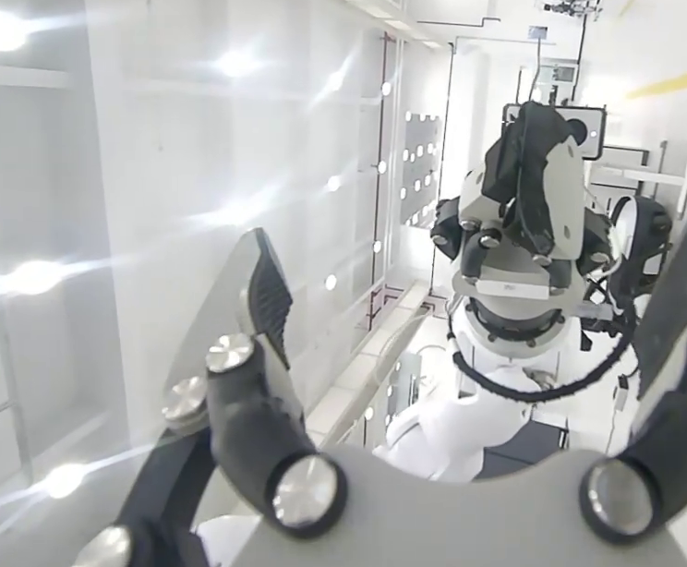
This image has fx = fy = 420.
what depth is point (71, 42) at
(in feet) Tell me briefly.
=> Looks like 15.1 feet.
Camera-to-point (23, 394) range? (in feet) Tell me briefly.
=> 17.4 feet, roughly.
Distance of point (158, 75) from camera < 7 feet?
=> no
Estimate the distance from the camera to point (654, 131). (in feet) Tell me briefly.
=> Roughly 9.5 feet from the viewpoint.
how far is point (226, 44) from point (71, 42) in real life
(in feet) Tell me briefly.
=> About 4.8 feet apart.
